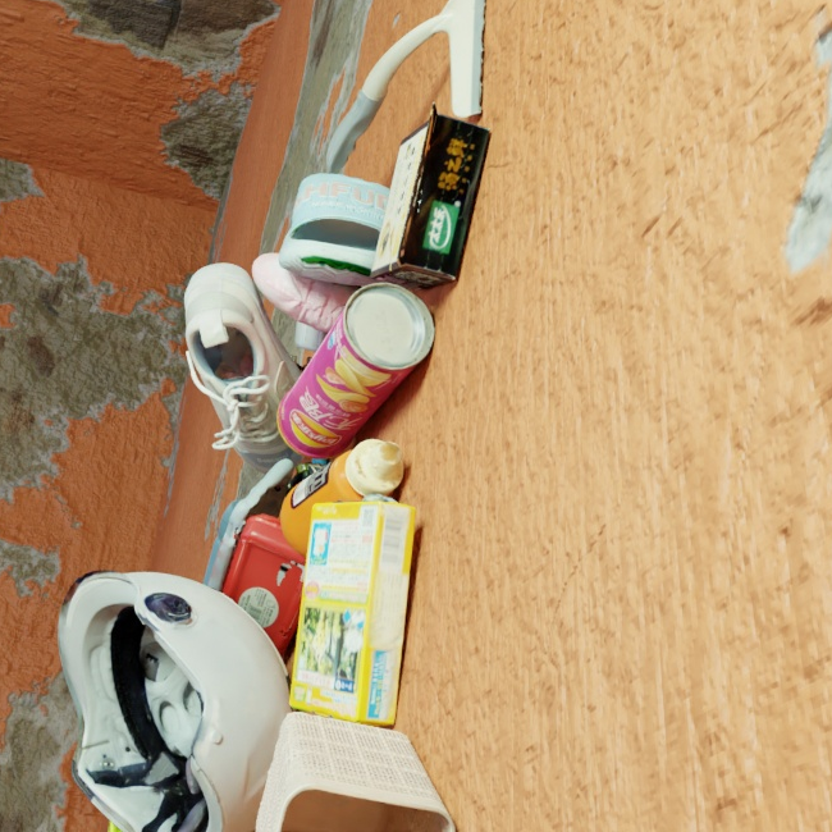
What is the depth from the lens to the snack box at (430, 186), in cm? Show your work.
Edges: (450, 116), (412, 285)
True span across the line of sight ≈ 12.6 cm
Span in the image = √((450 − 412)² + (285 − 116)²) = 173 px
Focal length ≈ 1170 px
Distance = focal length × true span / span in the image = 1170 × 12.6 / 173 = 85.2 cm
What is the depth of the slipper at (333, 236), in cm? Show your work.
Edges: (347, 176), (320, 281)
True span across the line of sight ≈ 9.4 cm
Span in the image = √((347 − 320)² + (281 − 176)²) = 108 px
Distance = focal length × true span / span in the image = 1170 × 9.4 / 108 = 101.8 cm
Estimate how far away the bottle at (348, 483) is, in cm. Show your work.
Edges: (281, 529), (401, 454)
True span across the line of sight ≈ 10.5 cm
Span in the image = √((401 − 281)² + (529 − 454)²) = 142 px
Distance = focal length × true span / span in the image = 1170 × 10.5 / 142 = 86.5 cm
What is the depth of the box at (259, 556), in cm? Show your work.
Edges: (289, 457), (269, 637)
True span across the line of sight ≈ 16.4 cm
Span in the image = √((289 − 269)² + (637 − 457)²) = 181 px
Distance = focal length × true span / span in the image = 1170 × 16.4 / 181 = 106.0 cm
